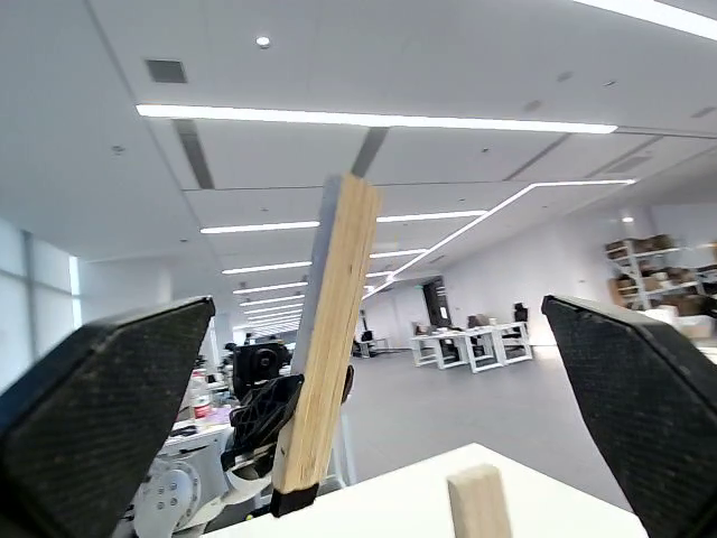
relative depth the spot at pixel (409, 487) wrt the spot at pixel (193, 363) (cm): 65.0
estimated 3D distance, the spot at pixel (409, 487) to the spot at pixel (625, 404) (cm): 78.8
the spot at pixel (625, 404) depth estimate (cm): 6.7
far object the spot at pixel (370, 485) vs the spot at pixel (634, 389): spot at pixel (370, 485)
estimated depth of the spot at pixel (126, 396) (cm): 6.5
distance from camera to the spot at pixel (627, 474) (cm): 6.7
